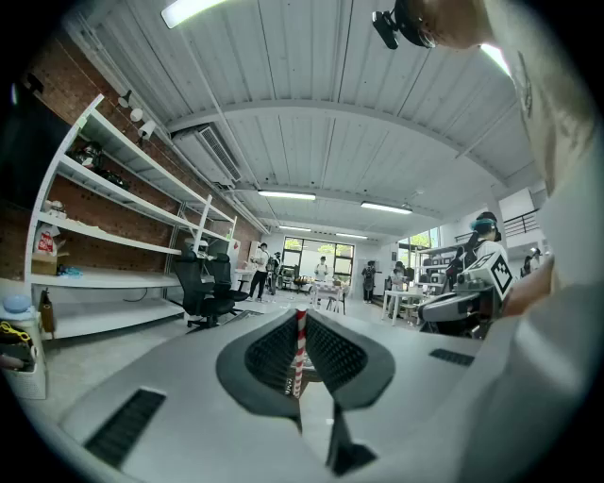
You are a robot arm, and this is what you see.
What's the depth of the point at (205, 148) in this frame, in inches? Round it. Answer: 67
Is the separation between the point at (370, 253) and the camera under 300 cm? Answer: No
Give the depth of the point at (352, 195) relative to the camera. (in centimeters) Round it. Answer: 298
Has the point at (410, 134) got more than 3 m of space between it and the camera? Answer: No
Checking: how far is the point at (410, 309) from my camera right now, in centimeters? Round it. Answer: 300
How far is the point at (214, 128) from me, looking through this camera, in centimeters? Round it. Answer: 162
